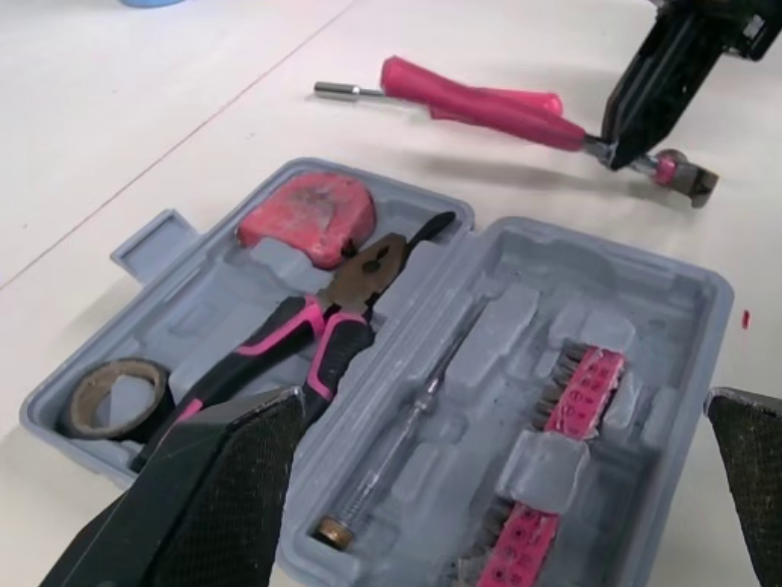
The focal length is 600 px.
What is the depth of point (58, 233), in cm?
34.0
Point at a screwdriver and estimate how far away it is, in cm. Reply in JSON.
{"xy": [338, 525], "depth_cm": 21.3}
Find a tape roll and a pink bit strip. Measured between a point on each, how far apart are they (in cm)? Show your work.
Tape roll: pixel (76, 422), depth ≈ 24.5 cm
Pink bit strip: pixel (516, 560), depth ≈ 20.0 cm
Gap in the image plane ≈ 18.2 cm
Depth gap = 24.5 - 20.0 = 4.5 cm
Distance = sqrt(gap in the image plane^2 + depth gap^2) = sqrt(18.2^2 + 4.5^2) = 18.7 cm
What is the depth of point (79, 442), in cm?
23.5
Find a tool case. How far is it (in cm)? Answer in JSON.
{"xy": [552, 288], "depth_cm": 28.3}
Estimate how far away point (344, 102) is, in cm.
41.5
